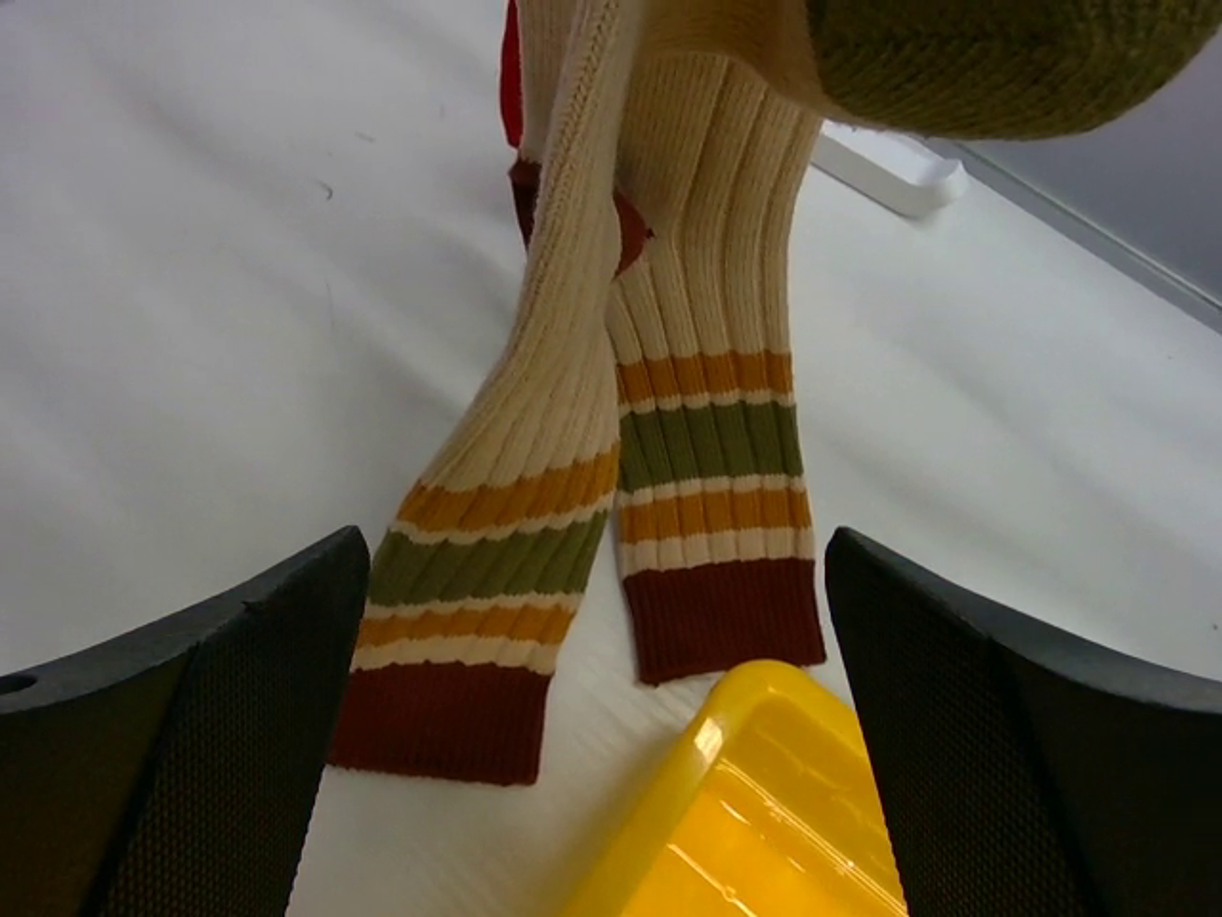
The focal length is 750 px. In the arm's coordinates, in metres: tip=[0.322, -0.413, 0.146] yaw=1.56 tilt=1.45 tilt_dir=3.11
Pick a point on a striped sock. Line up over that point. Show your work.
Striped sock: pixel (485, 554)
Spot straight below the gripper: (546, 709)
Offset right in the image: about -0.022 m
Offset up in the image: about 0.023 m
Image right, in the arm's axes = (cos(yaw), sin(yaw)) = (cos(1.56), sin(1.56)) = (0.011, 1.000)
Image up, in the arm's axes = (-sin(yaw), cos(yaw)) = (-1.000, 0.011)
Move = offset right * image right + offset up * image up = -0.022 * (0.011, 1.000) + 0.023 * (-1.000, 0.011) = (-0.023, -0.022) m
New position = tip + move = (0.322, -0.413) + (-0.023, -0.022) = (0.299, -0.435) m
Length of the move = sqrt((-0.023)^2 + (-0.022)^2) = 0.032 m
Lined up to begin with (within 0.02 m)? 0.032 >= 0.02, so no
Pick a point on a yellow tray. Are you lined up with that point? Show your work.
Yellow tray: pixel (757, 820)
Spot straight below the gripper: (546, 709)
Offset right in the image: about 0.072 m
Offset up in the image: about -0.032 m
Image right, in the arm's axes = (cos(yaw), sin(yaw)) = (cos(1.56), sin(1.56)) = (0.011, 1.000)
Image up, in the arm's axes = (-sin(yaw), cos(yaw)) = (-1.000, 0.011)
Move = offset right * image right + offset up * image up = 0.072 * (0.011, 1.000) + (-0.032) * (-1.000, 0.011) = (0.033, 0.072) m
New position = tip + move = (0.322, -0.413) + (0.033, 0.072) = (0.355, -0.341) m
Length of the move = sqrt(0.033^2 + 0.072^2) = 0.079 m
Lined up (within 0.02 m)? 0.079 >= 0.02, so no
